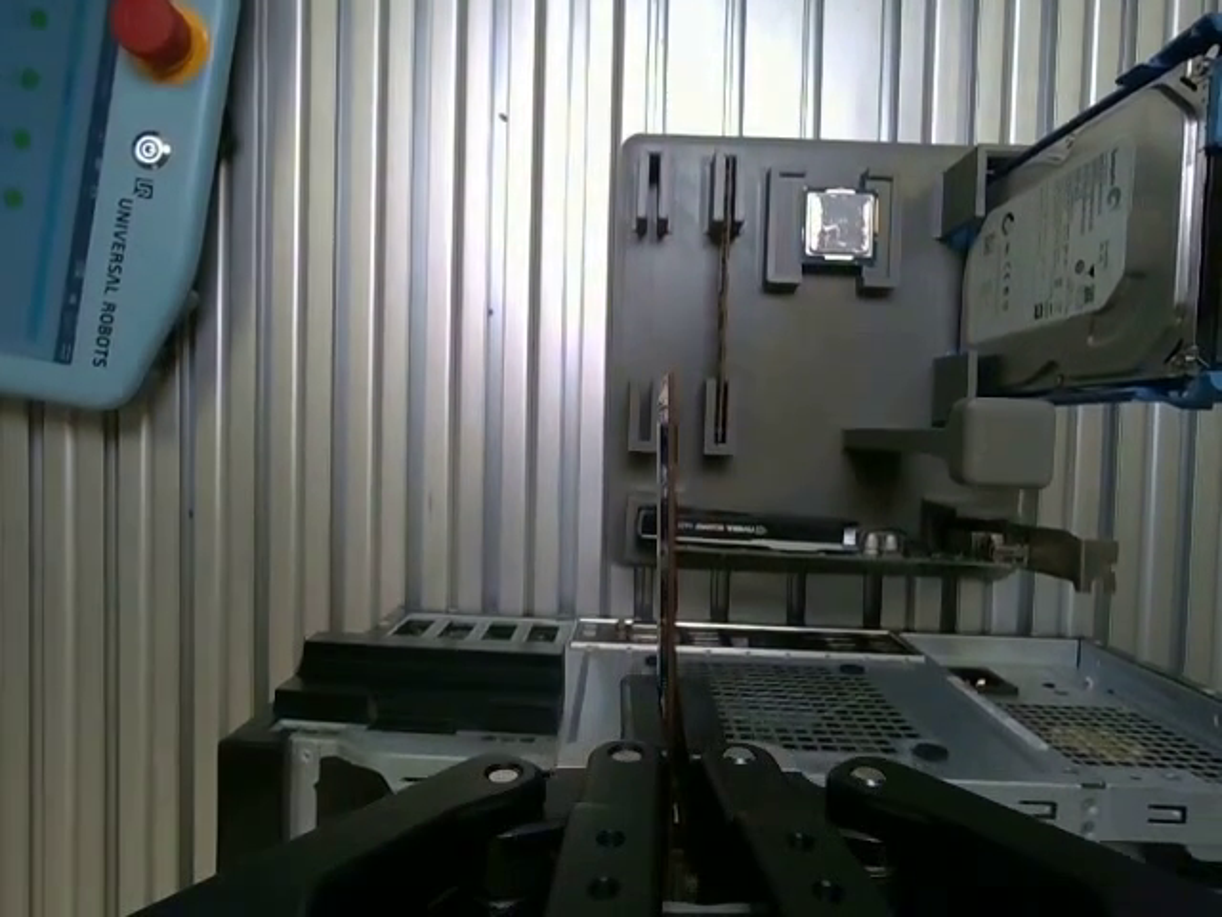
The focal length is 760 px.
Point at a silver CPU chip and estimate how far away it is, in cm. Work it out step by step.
Pixel: (841, 218)
Endpoints: (840, 188), (840, 260)
Size in the image = 260 - 188 = 72 px
Real size: about 3.5 cm
Depth = focal length * real size / size in the image = 760 * 3.5 / 72 = 36.9 cm
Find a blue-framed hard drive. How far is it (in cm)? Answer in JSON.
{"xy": [1077, 213], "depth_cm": 28.1}
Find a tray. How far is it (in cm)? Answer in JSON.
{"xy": [802, 402], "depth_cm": 37.6}
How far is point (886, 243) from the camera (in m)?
0.365
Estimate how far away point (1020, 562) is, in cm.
30.0
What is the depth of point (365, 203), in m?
0.380
